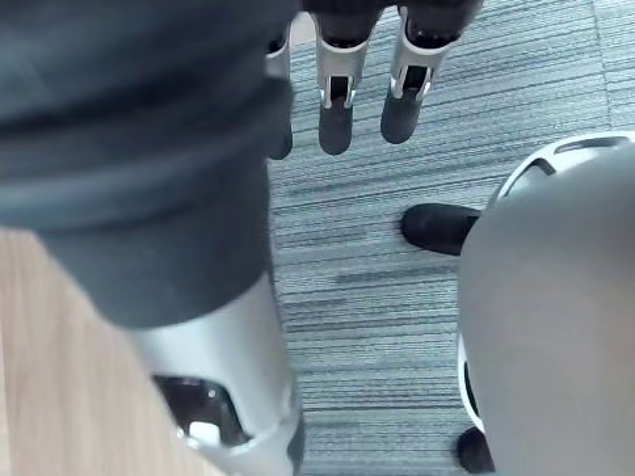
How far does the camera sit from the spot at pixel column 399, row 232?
59.2 centimeters
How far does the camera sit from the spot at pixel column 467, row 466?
54.9 centimeters
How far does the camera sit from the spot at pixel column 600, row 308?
10.7 centimeters
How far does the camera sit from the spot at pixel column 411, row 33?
11.9 centimeters
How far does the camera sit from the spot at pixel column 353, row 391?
59.4 centimeters
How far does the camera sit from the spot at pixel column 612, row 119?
54.7 centimeters
